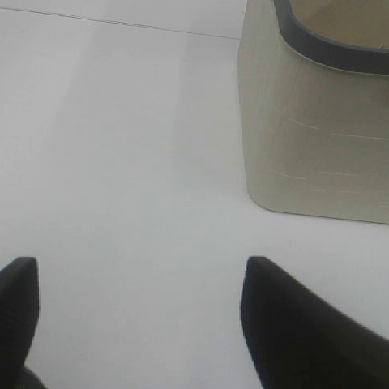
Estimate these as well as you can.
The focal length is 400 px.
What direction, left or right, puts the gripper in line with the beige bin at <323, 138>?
Right.
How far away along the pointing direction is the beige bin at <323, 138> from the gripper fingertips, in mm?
237 mm.
